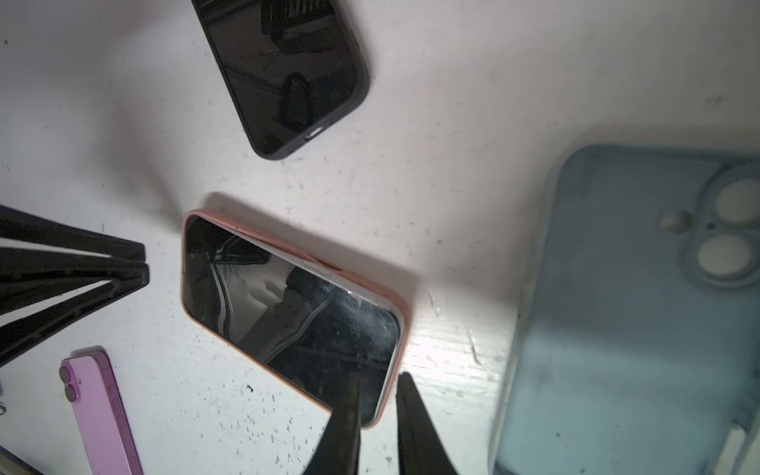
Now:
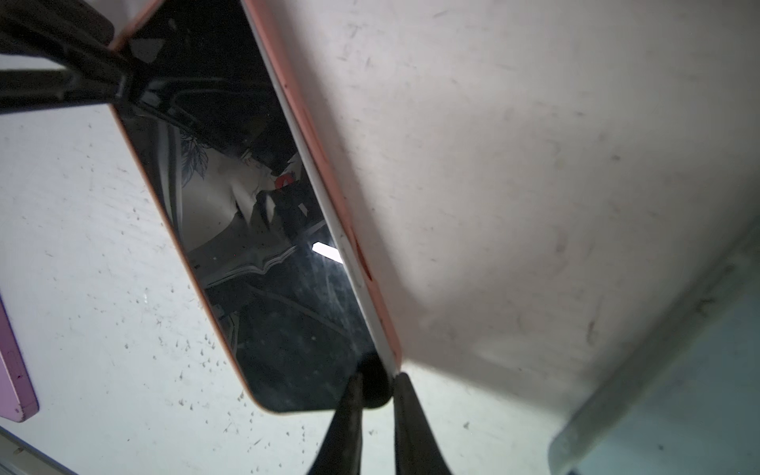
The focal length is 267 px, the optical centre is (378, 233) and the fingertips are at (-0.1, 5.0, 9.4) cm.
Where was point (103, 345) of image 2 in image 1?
[187, 438]
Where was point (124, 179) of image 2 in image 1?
[189, 318]
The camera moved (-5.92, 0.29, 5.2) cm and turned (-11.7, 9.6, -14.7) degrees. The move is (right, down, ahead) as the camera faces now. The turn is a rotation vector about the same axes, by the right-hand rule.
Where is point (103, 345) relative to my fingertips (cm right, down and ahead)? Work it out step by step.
Same point in image 1: (187, 438)
Lens distortion: small, but non-square pixels can throw off triangulation
Depth by eye ≈ 15.1 cm
Right of the camera ≈ -15.6 cm
Down from the camera ≈ 6.0 cm
From the fingertips = (right, down, depth) - fingertips = (-15.6, 6.0, 15.1) - (-0.1, 5.0, 9.4) = (-15.5, 1.0, 5.7) cm
Would the fingertips close on that exact spot? no
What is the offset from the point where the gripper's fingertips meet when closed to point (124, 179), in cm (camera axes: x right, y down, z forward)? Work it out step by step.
Same point in image 1: (189, 318)
Lens distortion: small, but non-square pixels can throw off triangulation
Depth by eye ≈ 11.9 cm
Right of the camera ≈ -11.4 cm
Down from the camera ≈ -2.2 cm
From the fingertips = (right, down, depth) - fingertips = (-11.4, -2.2, 11.9) - (-0.1, 5.0, 9.4) = (-11.3, -7.2, 2.5) cm
Would the fingertips close on that exact spot? no
